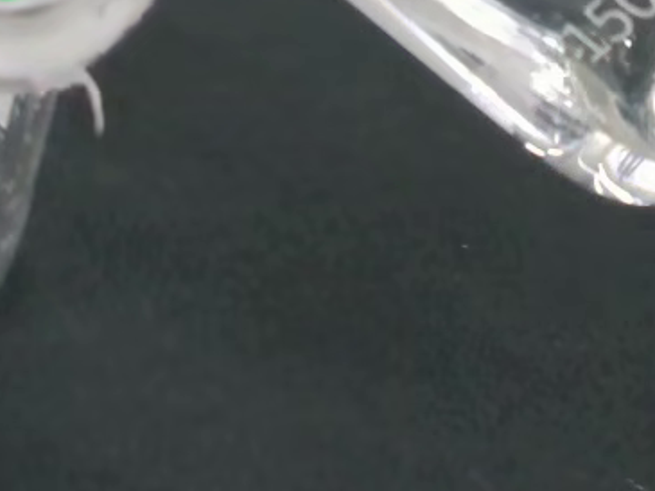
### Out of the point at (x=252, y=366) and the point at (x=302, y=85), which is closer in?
point at (x=252, y=366)

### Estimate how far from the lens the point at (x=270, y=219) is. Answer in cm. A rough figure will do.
25

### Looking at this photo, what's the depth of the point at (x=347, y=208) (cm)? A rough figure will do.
26

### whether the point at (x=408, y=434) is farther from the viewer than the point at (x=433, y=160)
No

